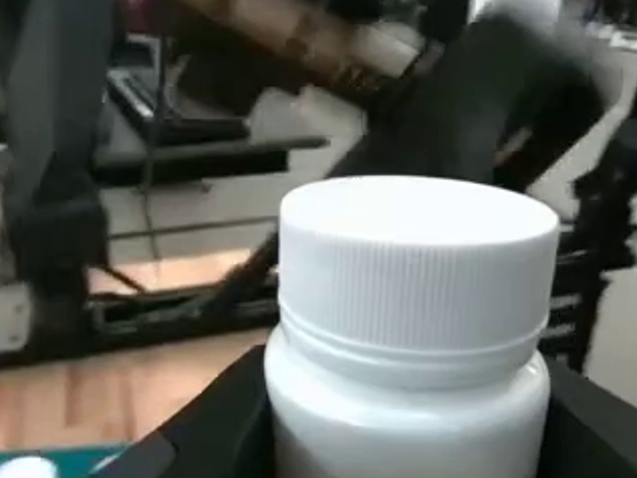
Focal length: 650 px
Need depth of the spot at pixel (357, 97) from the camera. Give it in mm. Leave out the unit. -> 181
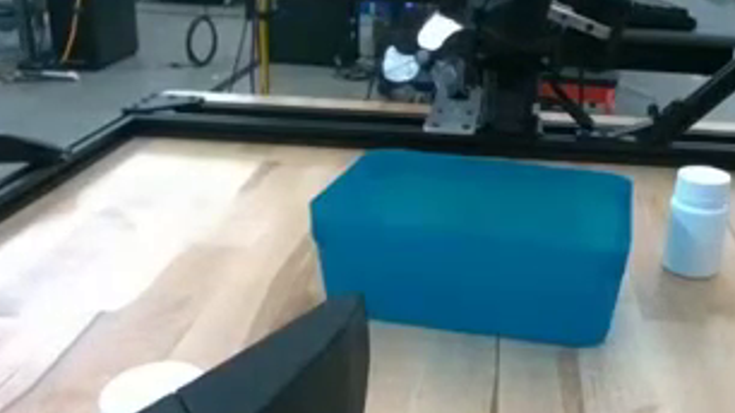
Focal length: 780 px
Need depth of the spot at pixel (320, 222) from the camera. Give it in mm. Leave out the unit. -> 471
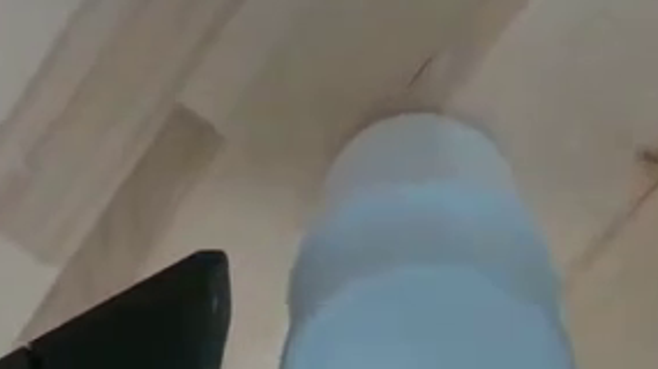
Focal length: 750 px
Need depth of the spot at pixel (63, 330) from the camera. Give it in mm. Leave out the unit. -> 81
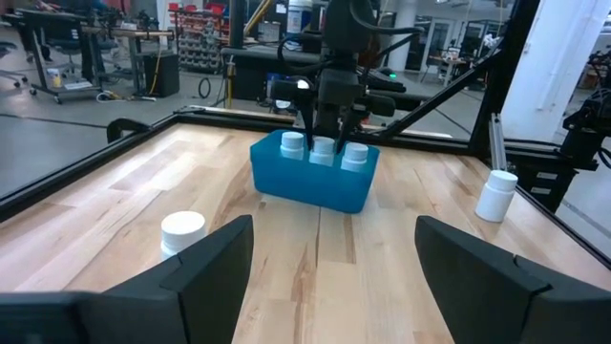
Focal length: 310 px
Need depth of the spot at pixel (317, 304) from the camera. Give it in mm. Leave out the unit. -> 315
